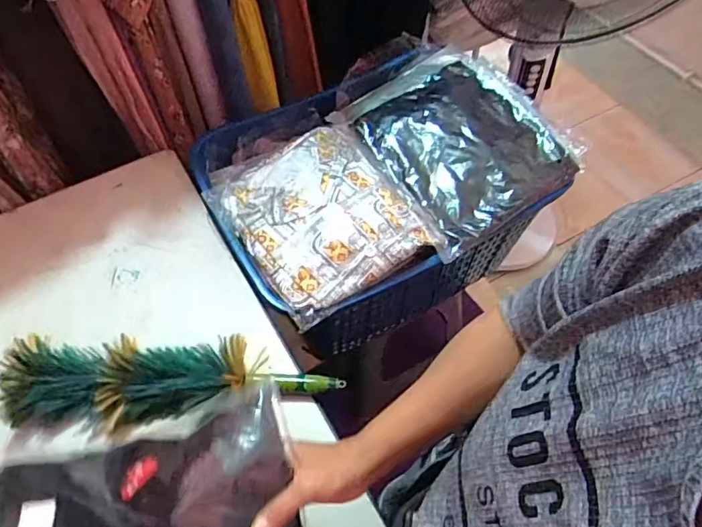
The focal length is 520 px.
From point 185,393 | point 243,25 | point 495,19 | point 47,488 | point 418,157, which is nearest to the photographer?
point 47,488

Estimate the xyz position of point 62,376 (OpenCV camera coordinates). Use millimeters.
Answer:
(-354, 139, 637)

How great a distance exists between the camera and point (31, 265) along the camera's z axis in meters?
0.796

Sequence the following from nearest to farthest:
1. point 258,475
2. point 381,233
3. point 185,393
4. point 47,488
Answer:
point 258,475, point 47,488, point 185,393, point 381,233

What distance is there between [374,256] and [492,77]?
409mm

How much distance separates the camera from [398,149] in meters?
0.849

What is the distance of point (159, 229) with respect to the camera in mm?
815

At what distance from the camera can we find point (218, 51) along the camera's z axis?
990mm

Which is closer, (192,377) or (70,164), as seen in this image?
(192,377)

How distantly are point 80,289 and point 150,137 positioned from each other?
1.282ft

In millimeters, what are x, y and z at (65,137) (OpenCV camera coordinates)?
(-528, -233, 959)

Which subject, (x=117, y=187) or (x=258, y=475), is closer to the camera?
(x=258, y=475)

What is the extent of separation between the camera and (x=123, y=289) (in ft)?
2.508

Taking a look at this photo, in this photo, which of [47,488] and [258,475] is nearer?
[258,475]

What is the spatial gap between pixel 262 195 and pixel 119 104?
0.367 meters

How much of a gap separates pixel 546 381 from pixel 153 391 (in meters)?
0.487

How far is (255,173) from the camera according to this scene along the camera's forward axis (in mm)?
833

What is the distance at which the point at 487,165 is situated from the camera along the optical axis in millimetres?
805

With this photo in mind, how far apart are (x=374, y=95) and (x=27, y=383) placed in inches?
26.88

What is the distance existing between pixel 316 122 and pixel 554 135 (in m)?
0.415

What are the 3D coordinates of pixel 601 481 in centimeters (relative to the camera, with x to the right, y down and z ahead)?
(13.0, 11.3, 27.0)

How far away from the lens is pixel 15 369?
0.623 metres

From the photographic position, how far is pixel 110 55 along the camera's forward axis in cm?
87.9
